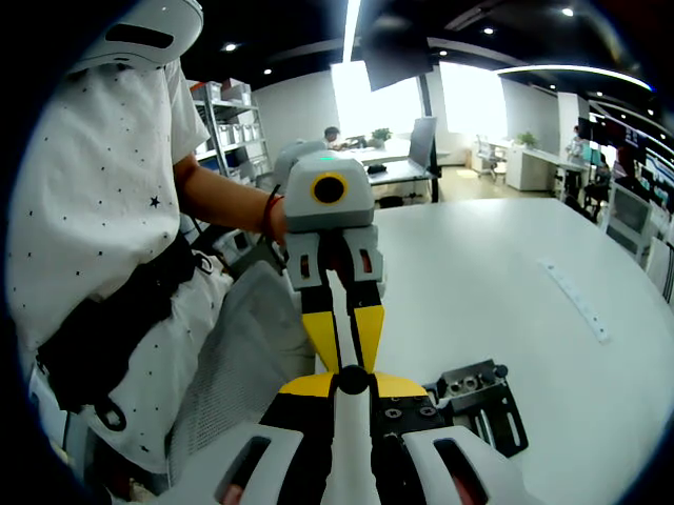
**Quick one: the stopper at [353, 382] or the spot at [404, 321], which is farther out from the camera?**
the spot at [404, 321]

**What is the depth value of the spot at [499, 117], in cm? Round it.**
313 centimeters

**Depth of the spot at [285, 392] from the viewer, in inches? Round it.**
3 inches

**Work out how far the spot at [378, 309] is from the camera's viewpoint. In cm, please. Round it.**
15 centimeters

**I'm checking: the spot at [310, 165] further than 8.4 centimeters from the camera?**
yes

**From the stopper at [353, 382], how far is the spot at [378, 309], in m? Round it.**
0.05 meters

